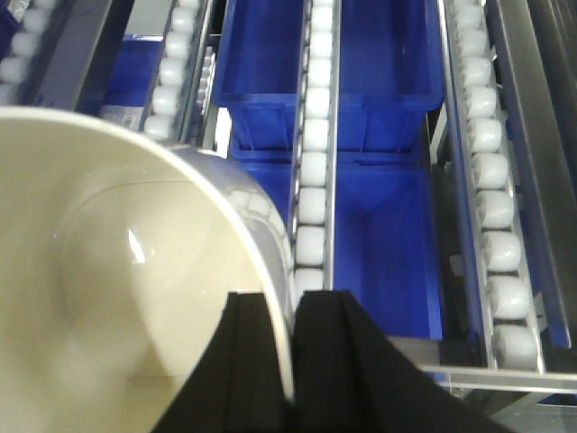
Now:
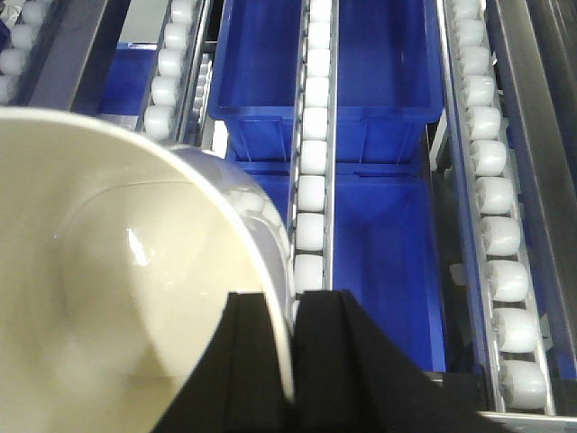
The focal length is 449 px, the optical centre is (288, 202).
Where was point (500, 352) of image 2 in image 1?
[494, 318]
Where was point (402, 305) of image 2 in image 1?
[402, 291]
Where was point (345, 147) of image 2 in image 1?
[347, 135]
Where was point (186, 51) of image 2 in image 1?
[192, 35]
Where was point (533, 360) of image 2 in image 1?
[525, 326]
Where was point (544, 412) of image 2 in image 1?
[535, 369]
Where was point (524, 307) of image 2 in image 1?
[518, 280]
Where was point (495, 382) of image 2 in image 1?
[488, 347]
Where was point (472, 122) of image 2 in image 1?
[470, 102]
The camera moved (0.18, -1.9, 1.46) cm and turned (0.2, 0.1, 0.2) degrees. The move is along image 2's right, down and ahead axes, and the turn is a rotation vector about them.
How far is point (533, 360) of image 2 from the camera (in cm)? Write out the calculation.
In image 1: (525, 326)
Lens distortion: small
Without the rotation = (525, 326) rotated by (-0.2, -0.1, -0.2) degrees = (525, 327)
Disparity in y = 327 - 360 = -33 px
Pixels from centre = 327 - 202 = 125 px
Depth = (focal length * move down - pixels from centre * move ahead) / disparity = (449 * (-1.9) - 125 * 1.46) / (-33) = (-853.1 - 182.5) / (-33) = -1035.6 / (-33) = 31.4 cm
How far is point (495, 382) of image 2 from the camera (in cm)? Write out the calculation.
In image 1: (488, 347)
Lens distortion: small
Without the rotation = (488, 347) rotated by (-0.2, -0.1, -0.2) degrees = (488, 348)
Disparity in y = 348 - 382 = -34 px
Pixels from centre = 348 - 202 = 146 px
Depth = (focal length * move down - pixels from centre * move ahead) / disparity = (449 * (-1.9) - 146 * 1.46) / (-34) = (-853.1 - 213.16) / (-34) = -1066.26 / (-34) = 31.4 cm
